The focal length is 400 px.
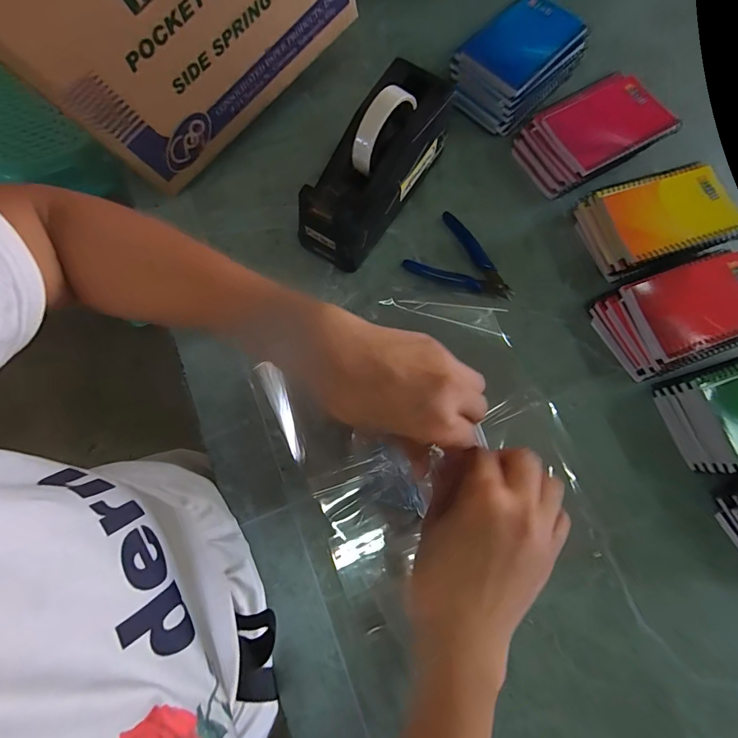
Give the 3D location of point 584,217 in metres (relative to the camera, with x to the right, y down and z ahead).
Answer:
(0.251, -0.176, 0.470)

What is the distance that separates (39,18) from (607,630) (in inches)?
26.90

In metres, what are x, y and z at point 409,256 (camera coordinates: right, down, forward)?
(0.048, -0.131, 0.473)

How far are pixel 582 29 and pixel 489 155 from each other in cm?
17.6

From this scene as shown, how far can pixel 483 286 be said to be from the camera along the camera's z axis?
46.1cm

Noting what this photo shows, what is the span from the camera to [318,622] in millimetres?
376

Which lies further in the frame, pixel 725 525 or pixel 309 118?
pixel 309 118

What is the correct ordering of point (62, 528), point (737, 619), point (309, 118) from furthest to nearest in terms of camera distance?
point (309, 118) → point (737, 619) → point (62, 528)

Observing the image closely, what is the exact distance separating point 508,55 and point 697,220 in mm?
288

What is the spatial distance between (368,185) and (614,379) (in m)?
0.338

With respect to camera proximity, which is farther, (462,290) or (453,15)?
(453,15)

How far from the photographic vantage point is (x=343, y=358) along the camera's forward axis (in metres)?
0.220

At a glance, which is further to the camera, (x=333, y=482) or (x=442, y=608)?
(x=333, y=482)

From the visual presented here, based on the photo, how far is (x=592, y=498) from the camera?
1.362ft

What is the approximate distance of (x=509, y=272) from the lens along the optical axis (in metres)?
0.477

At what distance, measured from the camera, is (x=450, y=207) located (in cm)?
49.2

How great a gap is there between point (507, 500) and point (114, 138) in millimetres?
464

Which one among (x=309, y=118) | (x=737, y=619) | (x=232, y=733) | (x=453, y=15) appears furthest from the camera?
(x=453, y=15)

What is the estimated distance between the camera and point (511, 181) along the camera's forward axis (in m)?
0.510

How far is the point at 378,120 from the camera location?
1.247 ft

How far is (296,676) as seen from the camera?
36.4 centimetres

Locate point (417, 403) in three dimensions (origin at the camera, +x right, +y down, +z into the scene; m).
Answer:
(0.025, 0.018, 0.210)

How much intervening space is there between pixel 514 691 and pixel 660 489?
0.246m
